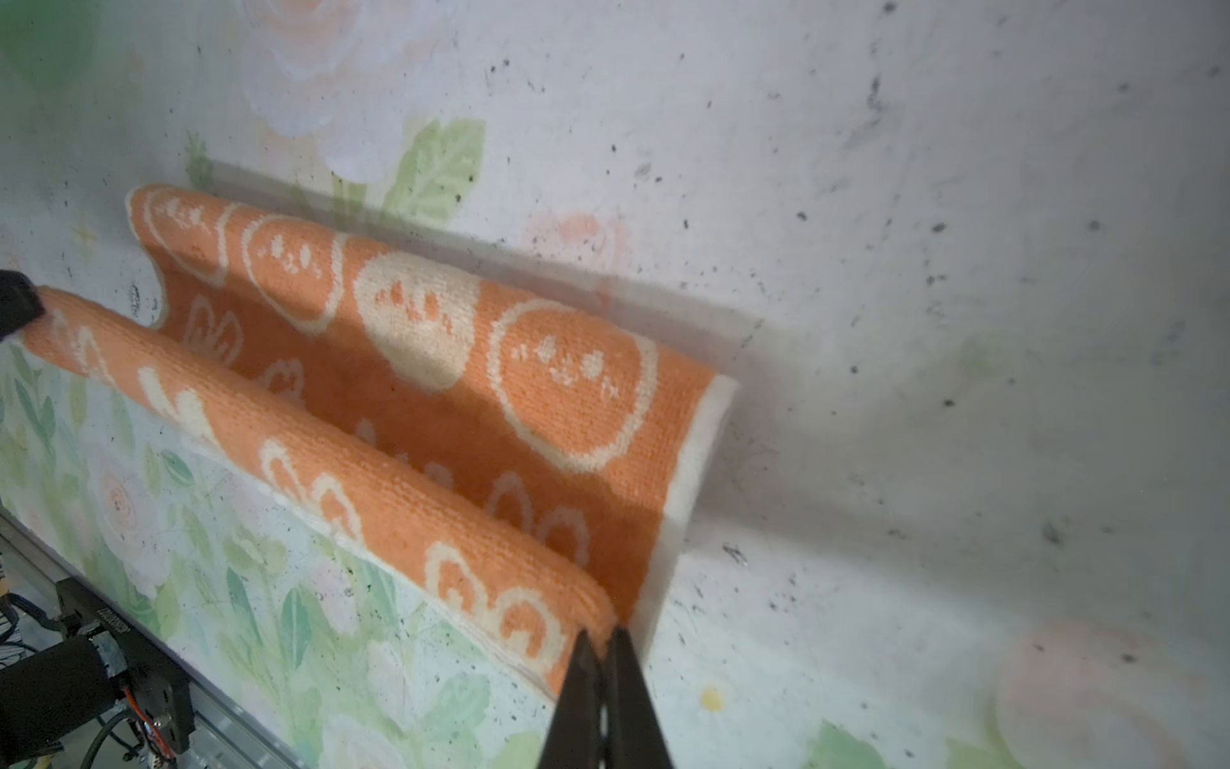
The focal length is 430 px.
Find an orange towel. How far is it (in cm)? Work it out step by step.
Position in the image: (553, 420)
Edge pixels: (314, 513), (469, 274)
Size in pixels = √((469 - 314)² + (513 - 274)²) = 285 px
Actual size ≈ 7.8 cm
Depth = focal length × actual size / size in pixels = 430 × 7.8 / 285 = 11.8 cm
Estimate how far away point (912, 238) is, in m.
0.095
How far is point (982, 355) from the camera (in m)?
0.094
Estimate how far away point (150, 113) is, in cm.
20.8
